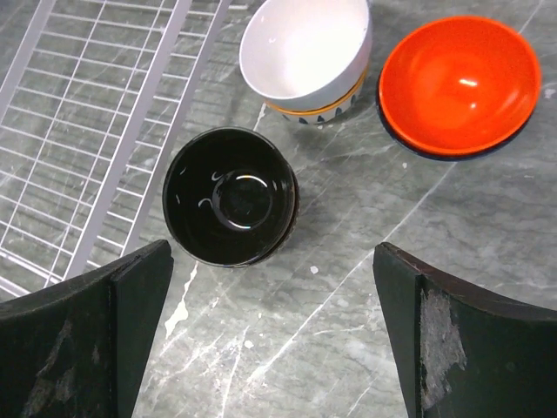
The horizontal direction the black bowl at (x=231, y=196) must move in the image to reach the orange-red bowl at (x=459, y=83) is right.
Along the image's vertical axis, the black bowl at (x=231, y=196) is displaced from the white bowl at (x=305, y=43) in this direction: down.
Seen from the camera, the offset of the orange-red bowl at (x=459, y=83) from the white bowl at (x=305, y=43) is 5 inches right, 2 inches down and 1 inch back.
